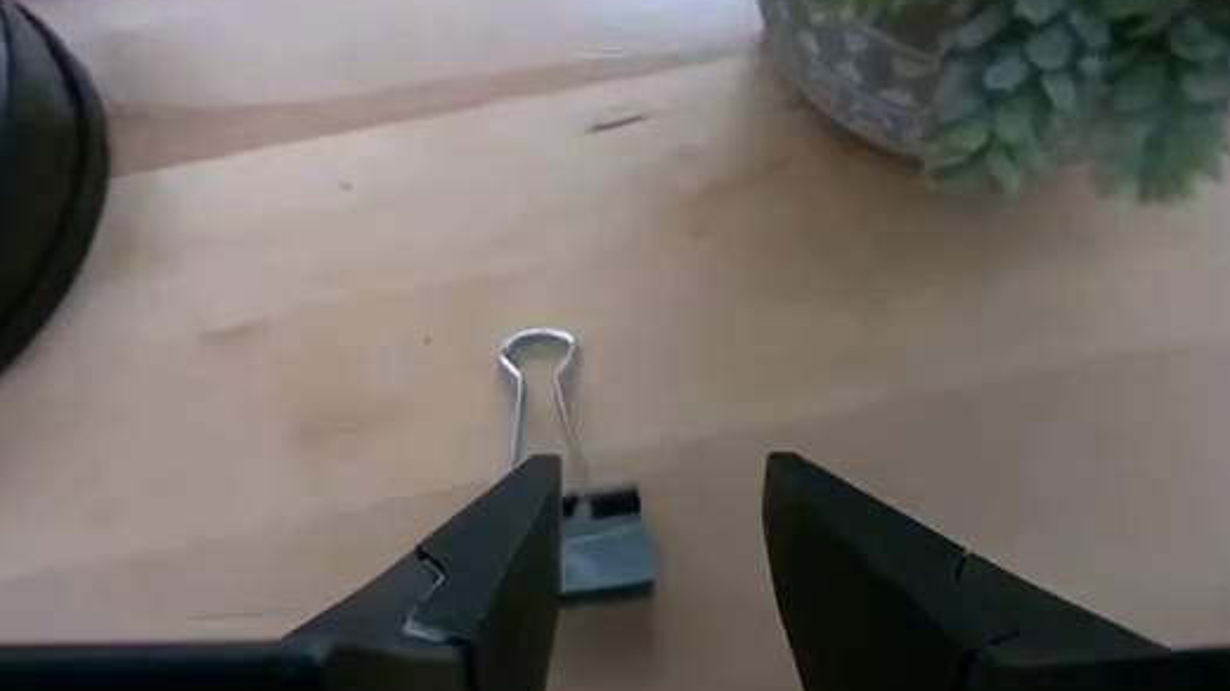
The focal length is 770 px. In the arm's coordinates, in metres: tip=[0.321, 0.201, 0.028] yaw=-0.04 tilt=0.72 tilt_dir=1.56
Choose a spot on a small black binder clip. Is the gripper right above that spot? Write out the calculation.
Small black binder clip: pixel (599, 550)
Spot straight below the gripper: (669, 533)
Error right in the image ≈ -0.013 m
Error up in the image ≈ -0.004 m
Image right, in the arm's axes = (cos(yaw), sin(yaw)) = (cos(-0.04), sin(-0.04)) = (0.999, -0.040)
Image up, in the arm's axes = (-sin(yaw), cos(yaw)) = (0.040, 0.999)
Move = error right × image right + error up × image up = -0.013 × (0.999, -0.040) + (-0.004) × (0.040, 0.999) = (-0.013, -0.003) m
Goal = tip + move = (0.321, 0.201) + (-0.013, -0.003) = (0.308, 0.198) m
Distance to move = √((-0.013)² + (-0.003)²) = 0.013 m
Lined up (within 0.02 m)? 0.013 < 0.02, so yes
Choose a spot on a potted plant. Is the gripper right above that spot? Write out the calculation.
Potted plant: pixel (1030, 48)
Spot straight below the gripper: (669, 533)
Error right in the image ≈ 0.046 m
Error up in the image ≈ 0.051 m
Image right, in the arm's axes = (cos(yaw), sin(yaw)) = (cos(-0.04), sin(-0.04)) = (0.999, -0.040)
Image up, in the arm's axes = (-sin(yaw), cos(yaw)) = (0.040, 0.999)
Move = error right × image right + error up × image up = 0.046 × (0.999, -0.040) + 0.051 × (0.040, 0.999) = (0.048, 0.049) m
Goal = tip + move = (0.321, 0.201) + (0.048, 0.049) = (0.369, 0.250) m
Distance to move = √(0.048² + 0.049²) = 0.069 m
Lined up (within 0.02 m)? 0.069 ≥ 0.02, so no
